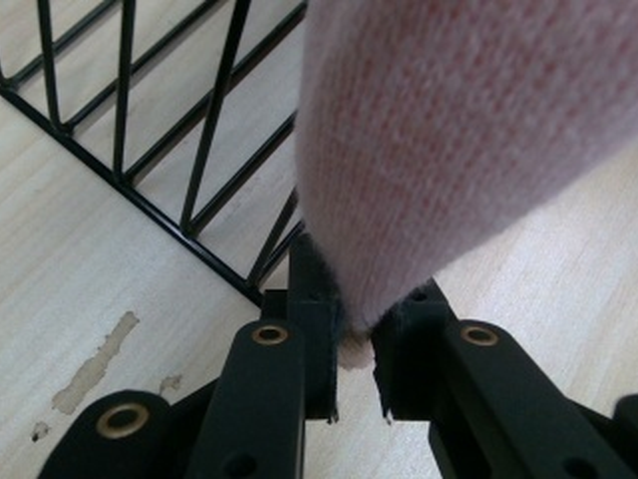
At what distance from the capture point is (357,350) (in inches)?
3.80

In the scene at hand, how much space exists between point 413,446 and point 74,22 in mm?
219

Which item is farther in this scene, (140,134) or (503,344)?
(140,134)

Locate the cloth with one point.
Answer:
[485,140]

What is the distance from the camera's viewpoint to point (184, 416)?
61mm

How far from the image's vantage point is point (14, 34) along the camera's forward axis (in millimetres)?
178

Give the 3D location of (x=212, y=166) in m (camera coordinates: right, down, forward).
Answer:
(-0.043, -0.029, 0.172)

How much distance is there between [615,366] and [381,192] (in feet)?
0.516

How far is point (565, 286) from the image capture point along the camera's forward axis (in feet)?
0.576

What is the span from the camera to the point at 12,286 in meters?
0.152

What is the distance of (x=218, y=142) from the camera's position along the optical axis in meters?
0.175

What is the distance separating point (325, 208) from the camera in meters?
0.076

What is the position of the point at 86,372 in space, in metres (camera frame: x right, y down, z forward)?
(-0.080, 0.046, 0.147)

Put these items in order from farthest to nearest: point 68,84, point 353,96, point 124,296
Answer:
1. point 68,84
2. point 124,296
3. point 353,96

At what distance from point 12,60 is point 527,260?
0.227 m

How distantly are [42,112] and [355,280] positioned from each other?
0.158m

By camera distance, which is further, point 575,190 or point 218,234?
point 575,190

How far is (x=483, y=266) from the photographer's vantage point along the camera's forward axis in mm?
174
